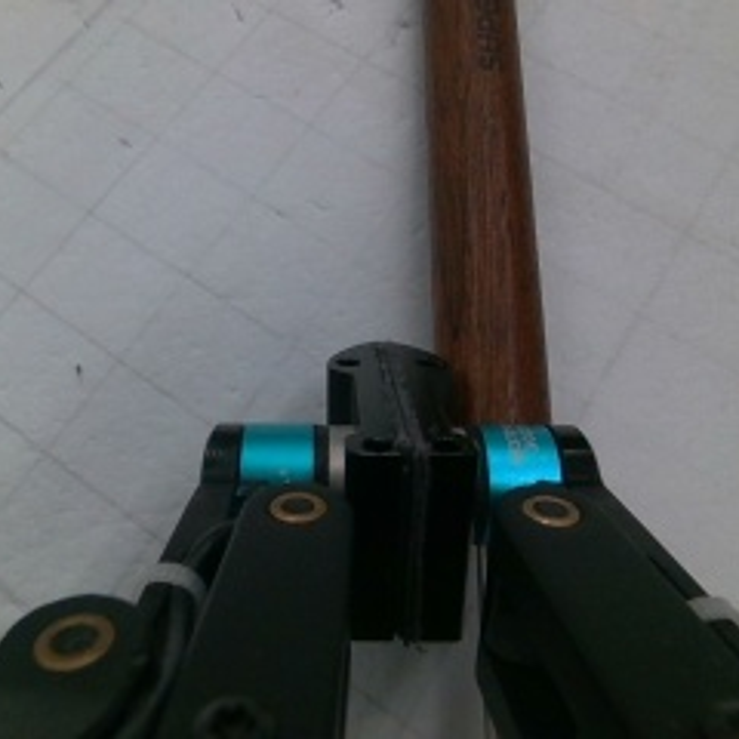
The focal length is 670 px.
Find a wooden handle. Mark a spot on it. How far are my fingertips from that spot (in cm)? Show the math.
Where the fingertips would meet: at (374, 414), depth: about 11.4 cm
Wooden handle: at (481, 210), depth: about 9.4 cm
Forward = object depth - fingertip depth = 9.4 - 11.4 = -2.0 cm
Right of the fingertips: about 1.4 cm
Down from the fingertips: about -3.0 cm
Total distance = sqrt(forward^2 + right^2 + down^2) = sqrt((-2.0)^2 + 1.4^2 + (-3.0)^2) = 3.9 cm
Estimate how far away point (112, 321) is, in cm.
11.9
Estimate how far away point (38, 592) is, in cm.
10.4
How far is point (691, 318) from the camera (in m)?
0.12
